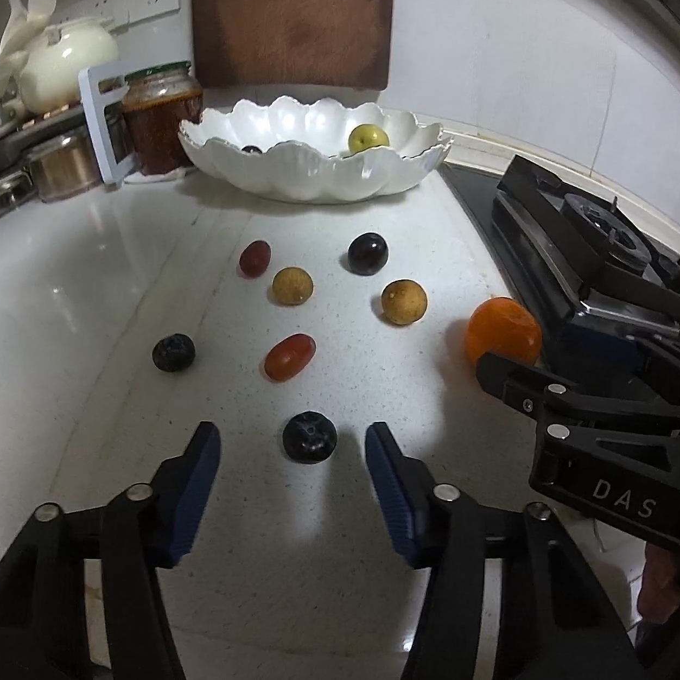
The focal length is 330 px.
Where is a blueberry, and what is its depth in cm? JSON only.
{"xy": [310, 438], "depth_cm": 13.0}
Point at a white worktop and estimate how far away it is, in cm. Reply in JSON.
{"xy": [51, 311], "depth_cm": 20.5}
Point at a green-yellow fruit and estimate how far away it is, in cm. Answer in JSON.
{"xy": [367, 139], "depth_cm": 31.4}
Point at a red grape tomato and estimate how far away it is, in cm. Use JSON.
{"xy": [290, 357], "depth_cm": 15.8}
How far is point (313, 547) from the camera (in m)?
0.111
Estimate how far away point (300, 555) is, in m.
0.109
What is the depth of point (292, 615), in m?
0.093
